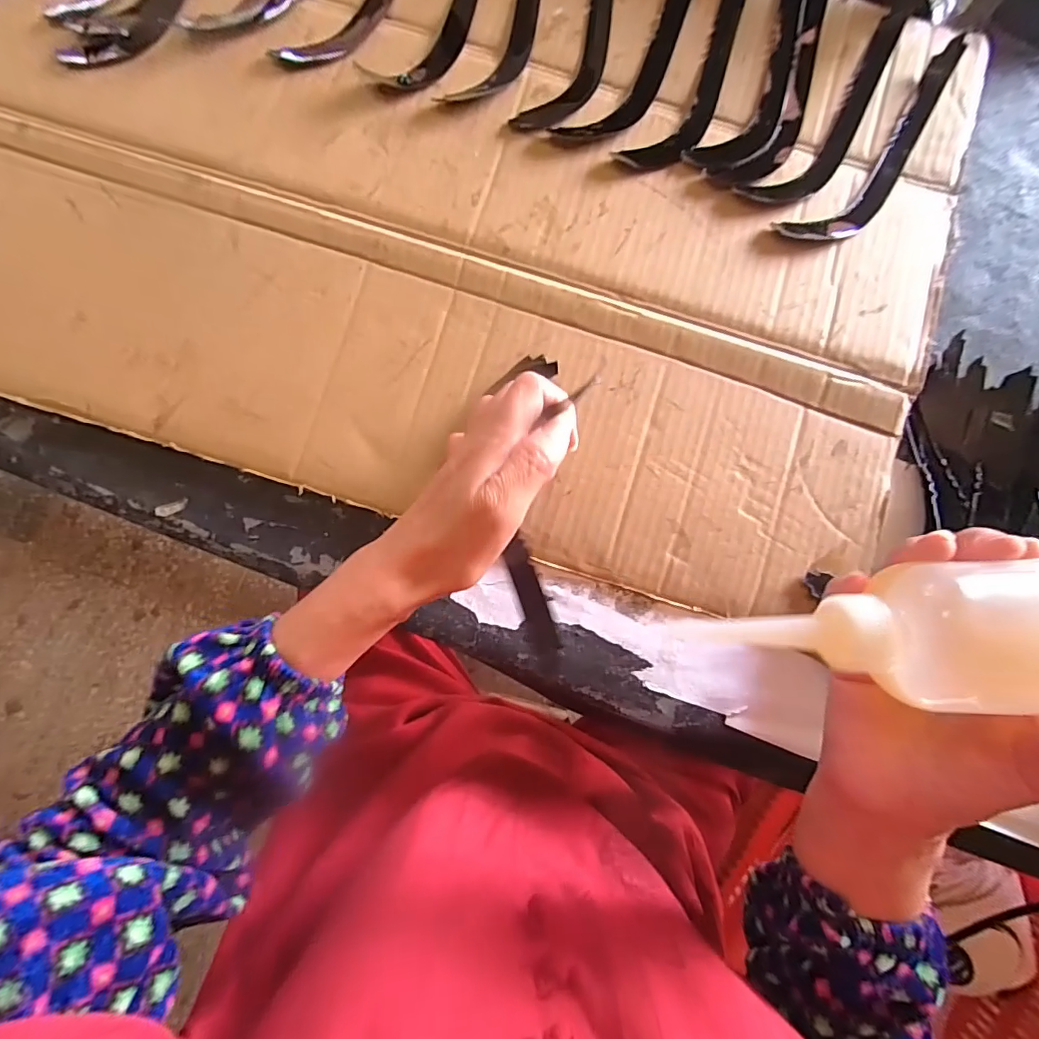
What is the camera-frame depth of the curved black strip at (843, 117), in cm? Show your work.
Edge pixels: (910, 6), (751, 201)
True size parallel to the image plane ≈ 18.4 cm
Size in pixels = √((910 - 751)² + (201 - 6)²) = 252 px
Focal length ≈ 500 px
Depth = focal length · true size / size in pixels = 500 · 18.4 / 252 = 36.5 cm
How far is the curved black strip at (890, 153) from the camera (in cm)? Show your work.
Edge pixels: (968, 38), (779, 236)
True size parallel to the image plane ≈ 19.7 cm
Size in pixels = √((968 - 779)² + (236 - 38)²) = 274 px
Depth = focal length · true size / size in pixels = 500 · 19.7 / 274 = 35.9 cm
